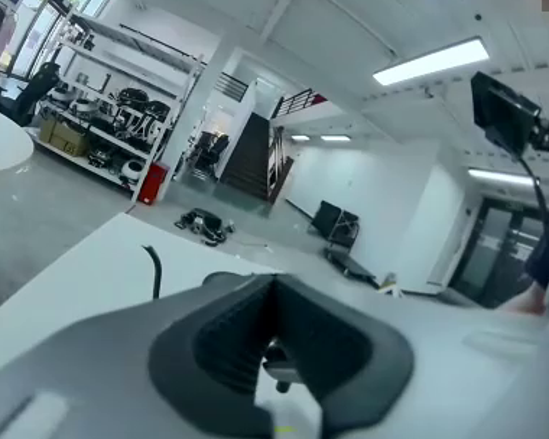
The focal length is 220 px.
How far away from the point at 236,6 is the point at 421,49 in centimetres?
236.4

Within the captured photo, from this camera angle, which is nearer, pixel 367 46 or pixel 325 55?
pixel 367 46

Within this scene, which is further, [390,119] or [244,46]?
[390,119]

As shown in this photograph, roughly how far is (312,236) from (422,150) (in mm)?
2499

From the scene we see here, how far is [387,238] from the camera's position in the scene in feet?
11.948

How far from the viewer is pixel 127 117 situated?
2191 millimetres

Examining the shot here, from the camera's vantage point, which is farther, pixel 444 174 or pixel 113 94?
pixel 444 174

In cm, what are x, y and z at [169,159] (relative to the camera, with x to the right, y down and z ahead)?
(-146.3, -78.5, 275.8)

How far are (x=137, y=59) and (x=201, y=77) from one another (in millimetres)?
5582

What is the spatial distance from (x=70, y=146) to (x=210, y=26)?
8.220 feet

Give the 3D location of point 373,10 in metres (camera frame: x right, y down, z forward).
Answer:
(0.966, -1.876, 1.330)

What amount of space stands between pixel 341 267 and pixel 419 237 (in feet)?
4.796

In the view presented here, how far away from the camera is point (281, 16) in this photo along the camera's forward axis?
1896mm

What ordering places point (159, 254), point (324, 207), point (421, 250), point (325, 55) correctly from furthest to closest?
1. point (324, 207)
2. point (421, 250)
3. point (325, 55)
4. point (159, 254)

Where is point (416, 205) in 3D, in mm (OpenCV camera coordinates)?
(2346, -135, 3279)

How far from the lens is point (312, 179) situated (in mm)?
5775

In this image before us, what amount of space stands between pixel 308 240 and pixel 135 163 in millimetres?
3003

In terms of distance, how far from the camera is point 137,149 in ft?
7.323

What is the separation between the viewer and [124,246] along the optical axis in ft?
1.577

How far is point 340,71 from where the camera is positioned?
104.71 inches

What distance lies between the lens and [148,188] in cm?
246.5

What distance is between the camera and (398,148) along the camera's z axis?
3764 millimetres

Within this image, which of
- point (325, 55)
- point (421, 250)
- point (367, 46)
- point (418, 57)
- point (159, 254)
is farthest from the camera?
point (421, 250)
